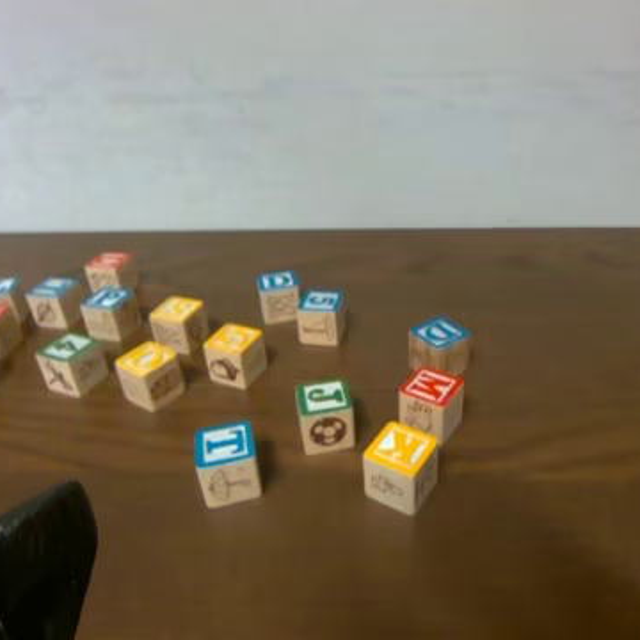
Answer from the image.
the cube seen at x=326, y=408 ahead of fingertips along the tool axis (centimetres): 20.6
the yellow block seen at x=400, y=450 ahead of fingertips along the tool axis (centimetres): 17.1
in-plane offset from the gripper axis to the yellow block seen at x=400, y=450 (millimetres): right: 13; down: 115
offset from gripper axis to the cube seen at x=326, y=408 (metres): left: 0.028; down: 0.112
